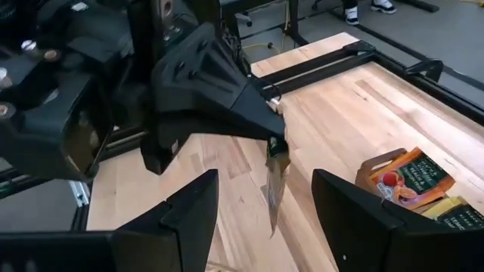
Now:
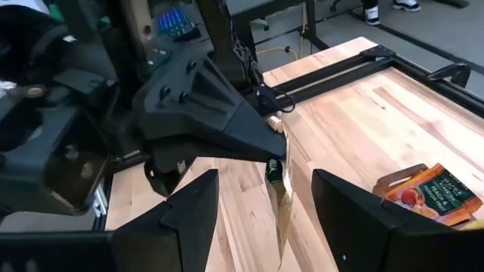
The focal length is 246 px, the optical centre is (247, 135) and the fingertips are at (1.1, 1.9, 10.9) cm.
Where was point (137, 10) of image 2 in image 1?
out of view
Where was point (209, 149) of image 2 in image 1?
[212, 125]
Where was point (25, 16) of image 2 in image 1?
out of view
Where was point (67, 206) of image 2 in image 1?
[78, 171]
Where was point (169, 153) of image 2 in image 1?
[173, 128]
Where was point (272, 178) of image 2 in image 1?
[274, 152]
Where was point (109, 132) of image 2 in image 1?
[118, 103]
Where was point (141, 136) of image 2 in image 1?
[148, 110]
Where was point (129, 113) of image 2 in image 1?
[139, 87]
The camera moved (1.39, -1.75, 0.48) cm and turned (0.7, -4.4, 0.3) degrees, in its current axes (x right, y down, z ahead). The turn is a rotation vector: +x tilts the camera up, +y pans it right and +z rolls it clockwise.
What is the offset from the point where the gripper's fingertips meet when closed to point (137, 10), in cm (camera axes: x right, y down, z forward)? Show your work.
Same point in image 1: out of view, so can't triangulate
Depth by eye: about 10.4 cm
Right of the camera = (x - centre x) * depth / focal length = (137 - 247) * 10.4 / 246 = -4.7 cm
Down from the camera = (y - centre y) * depth / focal length = (10 - 135) * 10.4 / 246 = -5.3 cm
Offset = (right, down, depth) - fingertips = (-4.7, -5.3, 10.4) - (1.1, 1.9, 10.9) = (-5.8, -7.2, -0.5) cm
Between the fingers? no
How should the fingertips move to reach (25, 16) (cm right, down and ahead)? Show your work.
Same point in image 1: out of view, so can't triangulate
Depth by eye: about 15.4 cm
Right of the camera: about -14.1 cm
Down from the camera: about -7.6 cm
Offset = (right, down, depth) - fingertips = (-14.1, -7.6, 15.4) - (1.1, 1.9, 10.9) = (-15.2, -9.5, 4.5) cm
Between the fingers? no
